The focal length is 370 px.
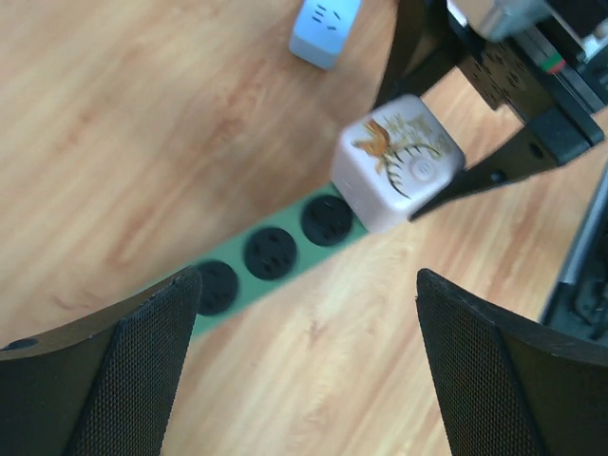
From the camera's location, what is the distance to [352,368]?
31.4cm

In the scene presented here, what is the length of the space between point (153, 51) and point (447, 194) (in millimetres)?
249

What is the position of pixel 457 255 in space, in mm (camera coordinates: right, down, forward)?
(144, 24, 362)

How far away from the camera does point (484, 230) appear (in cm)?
37.6

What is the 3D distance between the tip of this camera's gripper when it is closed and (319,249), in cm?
10.2

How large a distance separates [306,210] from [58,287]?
0.178 meters

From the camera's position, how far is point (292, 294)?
30.4cm

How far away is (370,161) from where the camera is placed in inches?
7.84

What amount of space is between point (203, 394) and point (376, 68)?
324 millimetres

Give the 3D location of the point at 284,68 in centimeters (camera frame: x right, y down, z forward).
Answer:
(-2.3, -14.2, 32.5)

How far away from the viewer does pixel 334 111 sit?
1.102 ft

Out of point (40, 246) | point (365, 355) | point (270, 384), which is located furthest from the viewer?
point (365, 355)

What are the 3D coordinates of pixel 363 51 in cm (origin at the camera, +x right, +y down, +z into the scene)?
(5.1, -17.2, 35.3)

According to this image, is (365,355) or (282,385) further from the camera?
(365,355)

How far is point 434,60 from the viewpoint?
0.200m

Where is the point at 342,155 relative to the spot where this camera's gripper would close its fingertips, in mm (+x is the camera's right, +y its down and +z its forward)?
(19, -62, 58)

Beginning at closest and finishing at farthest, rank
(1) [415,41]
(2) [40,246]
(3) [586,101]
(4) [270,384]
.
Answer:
(3) [586,101], (1) [415,41], (2) [40,246], (4) [270,384]

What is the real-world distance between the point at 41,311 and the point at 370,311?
24.8 cm

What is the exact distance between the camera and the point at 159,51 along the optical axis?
0.291 metres

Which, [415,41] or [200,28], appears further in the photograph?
[200,28]

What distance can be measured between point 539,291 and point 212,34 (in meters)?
0.406

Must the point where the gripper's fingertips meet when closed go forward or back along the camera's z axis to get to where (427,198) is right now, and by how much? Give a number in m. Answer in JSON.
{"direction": "forward", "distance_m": 0.055}

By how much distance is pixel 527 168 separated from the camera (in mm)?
156

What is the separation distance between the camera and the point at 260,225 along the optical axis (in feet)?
0.824

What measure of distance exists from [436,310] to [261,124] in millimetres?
235

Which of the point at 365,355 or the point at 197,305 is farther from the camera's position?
the point at 365,355

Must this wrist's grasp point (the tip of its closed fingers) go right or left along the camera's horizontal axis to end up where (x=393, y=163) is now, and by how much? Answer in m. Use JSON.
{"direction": "right", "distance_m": 0.046}
